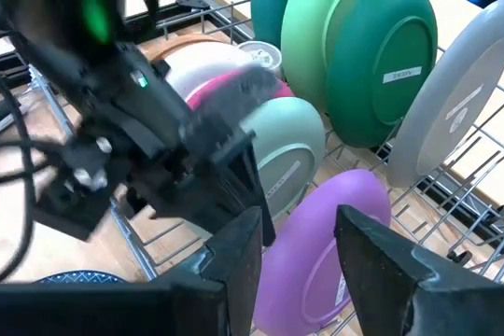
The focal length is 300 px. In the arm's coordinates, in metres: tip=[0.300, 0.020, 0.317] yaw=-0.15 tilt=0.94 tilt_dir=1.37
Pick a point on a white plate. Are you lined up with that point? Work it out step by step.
White plate: at (203, 60)
Going straight down, the gripper lands at: (263, 320)
Gap right in the picture ≈ -0.080 m
Gap up in the picture ≈ 0.227 m
Picture right, in the arm's axes = (cos(yaw), sin(yaw)) = (cos(-0.15), sin(-0.15)) = (0.989, -0.149)
Picture up, in the arm's axes = (-sin(yaw), cos(yaw)) = (0.149, 0.989)
Move = gap right × picture right + gap up × picture up = -0.080 × (0.989, -0.149) + 0.227 × (0.149, 0.989) = (-0.045, 0.236) m
New position = tip + move = (0.300, 0.020) + (-0.045, 0.236) = (0.255, 0.256) m
Length of the move = √((-0.045)² + 0.236²) = 0.240 m
Lined up (within 0.02 m)? 0.240 ≥ 0.02, so no
